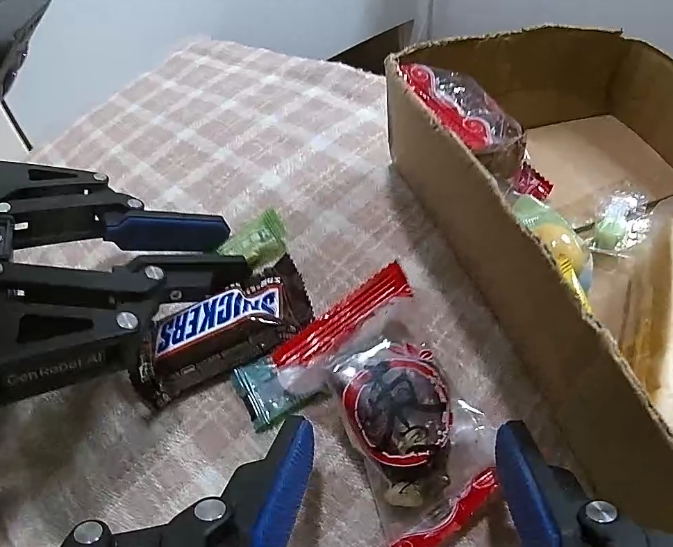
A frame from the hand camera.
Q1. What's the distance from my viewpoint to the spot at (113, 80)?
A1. The depth is 37 centimeters.

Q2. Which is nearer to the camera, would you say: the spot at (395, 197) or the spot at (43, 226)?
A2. The spot at (43, 226), it seems.

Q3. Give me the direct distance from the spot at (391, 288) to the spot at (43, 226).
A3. Around 15 centimeters.

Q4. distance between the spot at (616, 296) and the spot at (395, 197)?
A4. Around 11 centimeters.

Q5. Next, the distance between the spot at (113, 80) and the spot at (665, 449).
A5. I get 50 centimeters.

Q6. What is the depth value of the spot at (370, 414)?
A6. It's roughly 12 centimeters from the lens.

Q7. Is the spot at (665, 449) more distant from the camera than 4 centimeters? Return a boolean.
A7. True

